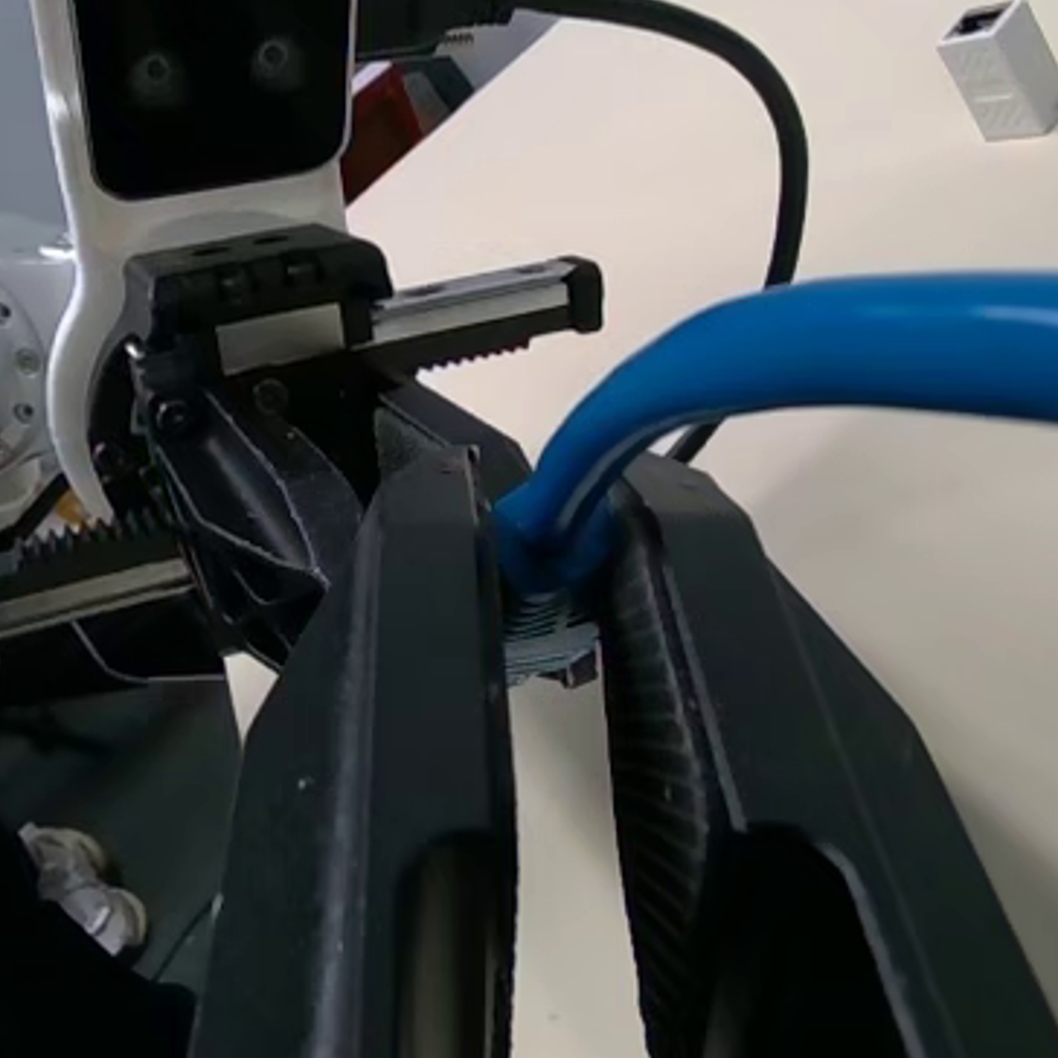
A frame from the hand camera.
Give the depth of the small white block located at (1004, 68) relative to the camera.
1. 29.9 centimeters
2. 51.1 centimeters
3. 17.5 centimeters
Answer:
1.
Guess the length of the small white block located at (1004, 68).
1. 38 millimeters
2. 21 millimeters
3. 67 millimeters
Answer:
1.
